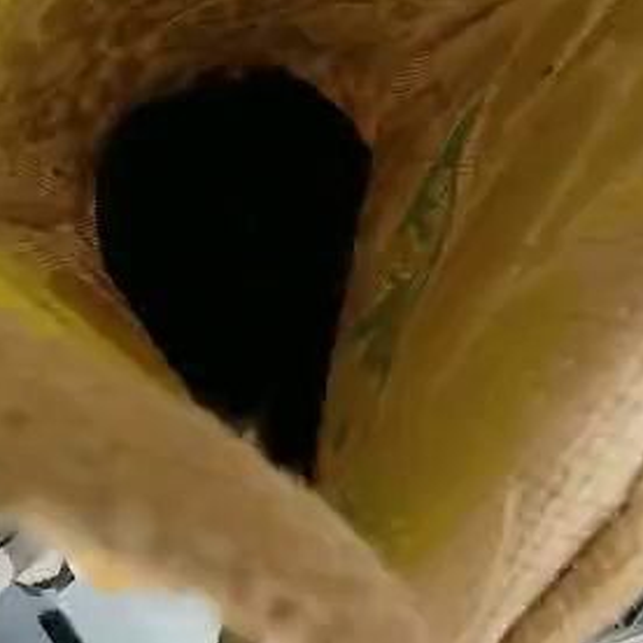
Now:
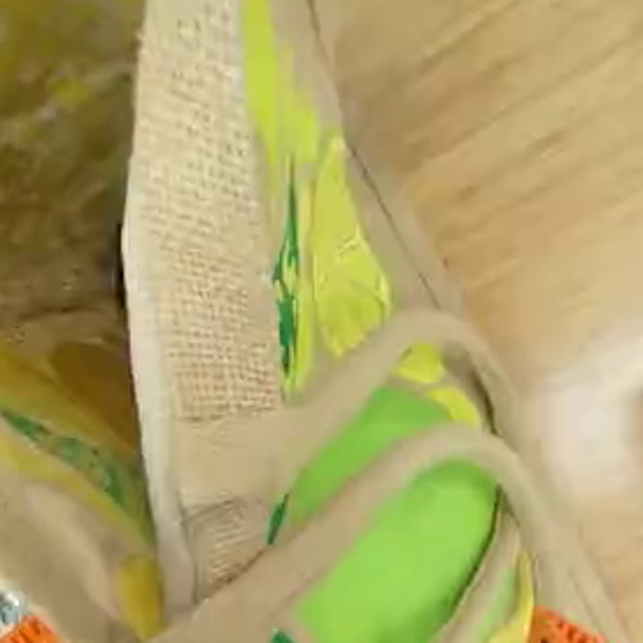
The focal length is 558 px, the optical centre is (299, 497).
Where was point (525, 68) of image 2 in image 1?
out of view
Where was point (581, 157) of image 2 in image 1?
out of view
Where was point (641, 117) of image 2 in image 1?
out of view
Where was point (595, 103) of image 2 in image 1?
out of view
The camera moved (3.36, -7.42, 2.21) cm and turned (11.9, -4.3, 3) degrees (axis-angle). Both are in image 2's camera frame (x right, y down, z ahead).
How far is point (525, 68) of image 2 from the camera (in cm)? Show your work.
Match in image 1: out of view, so can't triangulate
Estimated depth ≈ 30.7 cm
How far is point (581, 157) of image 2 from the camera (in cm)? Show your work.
Match in image 1: out of view, so can't triangulate
Estimated depth ≈ 31.2 cm
